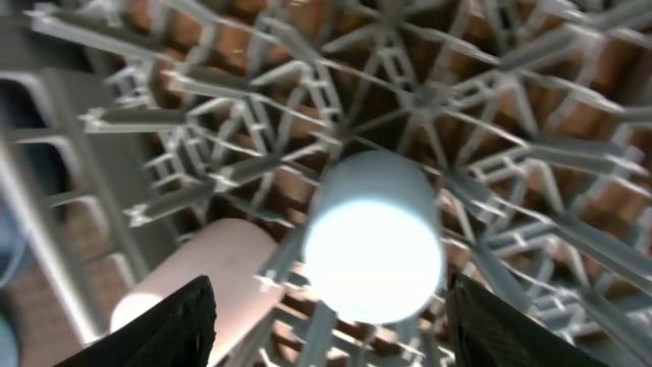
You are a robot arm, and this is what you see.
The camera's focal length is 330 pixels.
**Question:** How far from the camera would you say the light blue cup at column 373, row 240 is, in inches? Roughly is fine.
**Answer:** Roughly 5 inches.

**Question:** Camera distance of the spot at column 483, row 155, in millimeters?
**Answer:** The depth is 210 millimeters.

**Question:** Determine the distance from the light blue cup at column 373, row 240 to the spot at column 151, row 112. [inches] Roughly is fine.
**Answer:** 6 inches or so.

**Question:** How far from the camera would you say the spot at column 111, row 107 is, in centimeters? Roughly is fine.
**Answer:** About 24 centimeters.

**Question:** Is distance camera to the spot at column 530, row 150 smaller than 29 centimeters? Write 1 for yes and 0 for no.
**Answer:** 1

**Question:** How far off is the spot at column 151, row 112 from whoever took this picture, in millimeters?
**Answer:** That's 202 millimeters.

